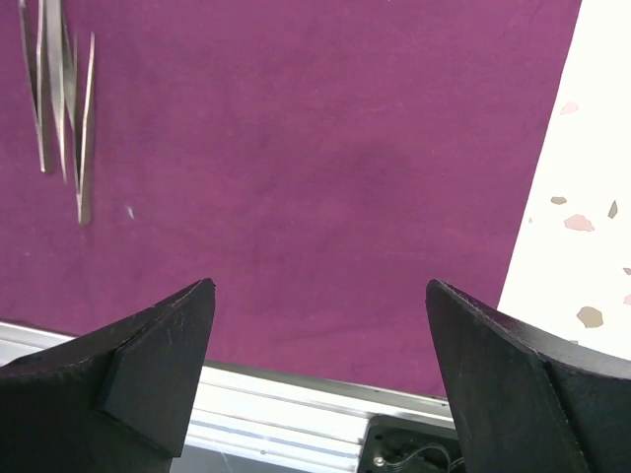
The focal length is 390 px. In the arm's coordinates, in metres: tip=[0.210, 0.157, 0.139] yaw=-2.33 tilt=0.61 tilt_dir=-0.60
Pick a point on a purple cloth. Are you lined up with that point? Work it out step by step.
Purple cloth: pixel (322, 157)
Where the gripper would land, going straight down: (342, 218)
Gap right in the picture ≈ -0.014 m
Gap up in the picture ≈ 0.042 m
Picture right, in the arm's axes = (cos(yaw), sin(yaw)) = (cos(-2.33), sin(-2.33)) = (-0.688, -0.725)
Picture up, in the arm's axes = (-sin(yaw), cos(yaw)) = (0.725, -0.688)
Move = gap right × picture right + gap up × picture up = -0.014 × (-0.688, -0.725) + 0.042 × (0.725, -0.688) = (0.040, -0.019) m
Target = tip + move = (0.210, 0.157) + (0.040, -0.019) = (0.250, 0.138) m
Length of the move = √(0.040² + (-0.019)²) = 0.044 m
Lined up (within 0.02 m)? 0.044 ≥ 0.02, so no
